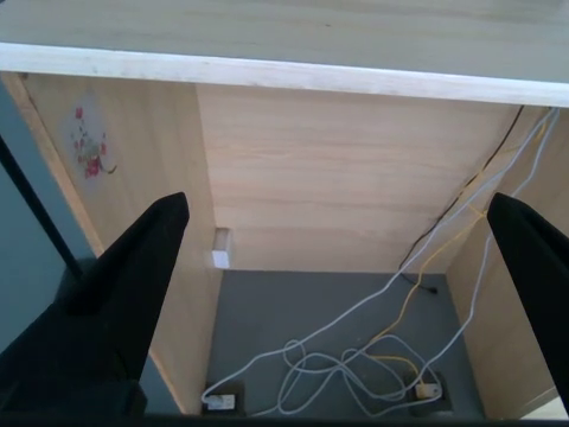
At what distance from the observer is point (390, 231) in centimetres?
113.0

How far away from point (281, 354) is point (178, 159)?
0.650 metres

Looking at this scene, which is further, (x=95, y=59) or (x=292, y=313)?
(x=292, y=313)

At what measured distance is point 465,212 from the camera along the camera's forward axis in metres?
1.053

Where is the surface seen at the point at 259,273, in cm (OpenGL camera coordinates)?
(-7.4, -18.9, -125.6)

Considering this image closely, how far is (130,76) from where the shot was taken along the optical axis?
250mm

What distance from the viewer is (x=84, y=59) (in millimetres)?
246

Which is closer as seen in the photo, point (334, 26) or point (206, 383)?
point (334, 26)

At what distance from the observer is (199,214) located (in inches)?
35.04

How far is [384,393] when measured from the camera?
104.8 centimetres

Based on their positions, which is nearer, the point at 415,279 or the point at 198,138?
the point at 198,138

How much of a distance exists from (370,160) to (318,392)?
61.8 centimetres

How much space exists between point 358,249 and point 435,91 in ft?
3.176

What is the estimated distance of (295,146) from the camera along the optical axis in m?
0.911

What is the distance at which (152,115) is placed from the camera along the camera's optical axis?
56.2 cm

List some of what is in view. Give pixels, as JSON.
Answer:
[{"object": "cables", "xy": [347, 355]}]

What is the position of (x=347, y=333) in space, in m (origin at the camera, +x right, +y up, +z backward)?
(0.187, -0.350, -1.143)

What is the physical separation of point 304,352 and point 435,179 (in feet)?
1.921
